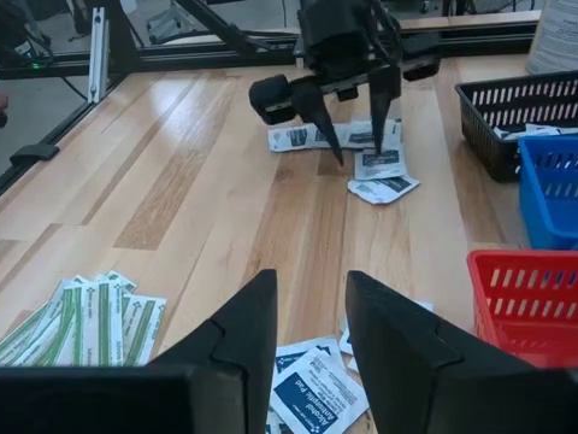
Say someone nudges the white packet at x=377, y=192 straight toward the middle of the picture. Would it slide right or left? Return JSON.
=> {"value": "left"}
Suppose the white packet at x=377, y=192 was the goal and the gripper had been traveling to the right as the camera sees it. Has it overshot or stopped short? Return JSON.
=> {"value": "stopped short"}
